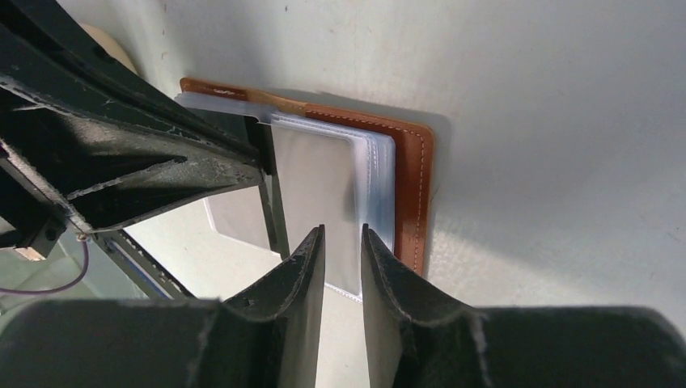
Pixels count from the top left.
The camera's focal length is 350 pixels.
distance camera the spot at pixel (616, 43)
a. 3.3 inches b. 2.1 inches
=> a. 3.3 inches
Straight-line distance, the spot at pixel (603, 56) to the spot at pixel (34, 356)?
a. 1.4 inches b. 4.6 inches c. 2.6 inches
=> b. 4.6 inches
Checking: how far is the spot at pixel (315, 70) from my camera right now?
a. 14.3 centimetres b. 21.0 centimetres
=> a. 14.3 centimetres
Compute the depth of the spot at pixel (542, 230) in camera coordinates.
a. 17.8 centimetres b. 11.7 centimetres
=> b. 11.7 centimetres
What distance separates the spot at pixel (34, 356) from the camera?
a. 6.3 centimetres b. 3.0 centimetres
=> b. 3.0 centimetres
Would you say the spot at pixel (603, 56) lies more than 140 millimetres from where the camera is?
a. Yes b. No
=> b. No
